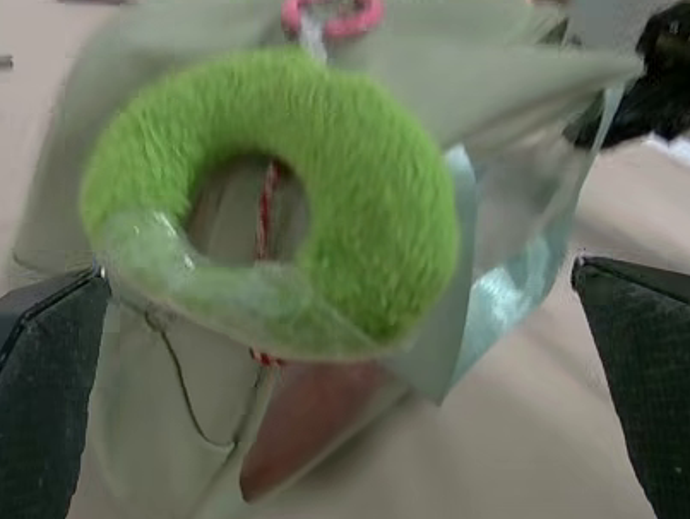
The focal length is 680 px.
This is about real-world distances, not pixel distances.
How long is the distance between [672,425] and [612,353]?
0.65 inches

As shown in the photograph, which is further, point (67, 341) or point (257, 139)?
point (257, 139)

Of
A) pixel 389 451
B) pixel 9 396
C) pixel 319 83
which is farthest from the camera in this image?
pixel 389 451

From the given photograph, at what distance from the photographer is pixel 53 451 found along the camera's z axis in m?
0.07

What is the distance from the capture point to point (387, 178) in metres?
0.11

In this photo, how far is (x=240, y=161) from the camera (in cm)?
13.0

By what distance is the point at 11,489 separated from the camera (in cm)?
6.5

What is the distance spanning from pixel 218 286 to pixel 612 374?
0.06 metres

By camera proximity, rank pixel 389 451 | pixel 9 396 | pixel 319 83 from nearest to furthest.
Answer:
pixel 9 396 → pixel 319 83 → pixel 389 451

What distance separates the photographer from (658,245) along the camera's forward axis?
0.52m

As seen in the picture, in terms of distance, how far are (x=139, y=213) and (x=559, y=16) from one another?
163 mm

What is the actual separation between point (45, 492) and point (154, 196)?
0.06 m

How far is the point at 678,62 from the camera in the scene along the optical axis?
32.0 cm

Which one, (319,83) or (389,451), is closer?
(319,83)

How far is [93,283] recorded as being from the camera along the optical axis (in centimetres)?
9.5

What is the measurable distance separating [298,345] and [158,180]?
40 millimetres

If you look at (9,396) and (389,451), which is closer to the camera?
(9,396)

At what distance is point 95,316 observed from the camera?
0.309ft

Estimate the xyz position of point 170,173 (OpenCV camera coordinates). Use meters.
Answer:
(-0.032, -0.016, 0.122)

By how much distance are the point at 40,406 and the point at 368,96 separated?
7.3 centimetres

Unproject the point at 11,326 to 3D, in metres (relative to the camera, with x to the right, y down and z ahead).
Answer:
(-0.037, 0.007, 0.071)

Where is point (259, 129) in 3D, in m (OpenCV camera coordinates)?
(-0.016, -0.024, 0.121)

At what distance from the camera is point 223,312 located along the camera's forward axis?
11.2 cm
